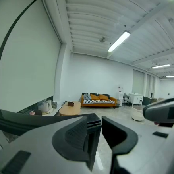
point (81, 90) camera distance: 127.6 inches
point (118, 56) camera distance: 122.6 inches
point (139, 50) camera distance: 75.4 inches
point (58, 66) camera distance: 80.5 inches
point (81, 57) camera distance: 123.2 inches
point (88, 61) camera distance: 125.1 inches
